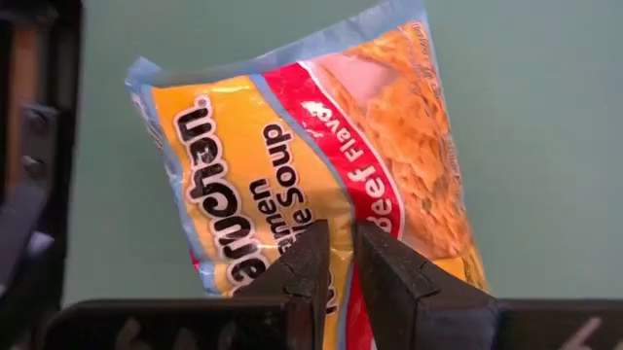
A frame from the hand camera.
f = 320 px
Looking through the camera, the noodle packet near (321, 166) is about 0.102 metres away.
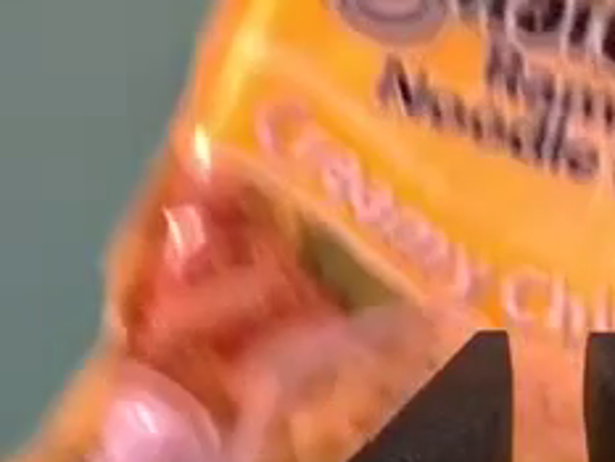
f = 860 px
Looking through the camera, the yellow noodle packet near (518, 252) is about 0.135 metres away.
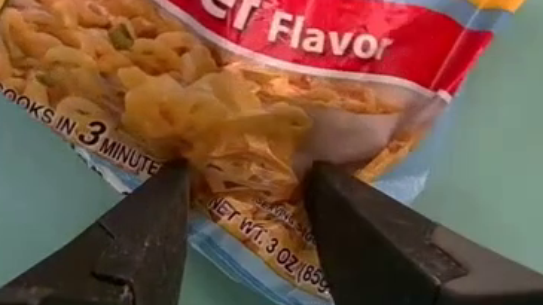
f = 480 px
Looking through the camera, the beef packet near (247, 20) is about 0.089 metres away.
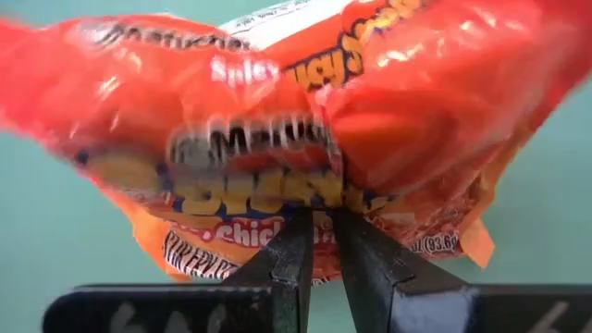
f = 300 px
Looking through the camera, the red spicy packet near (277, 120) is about 0.079 metres away.
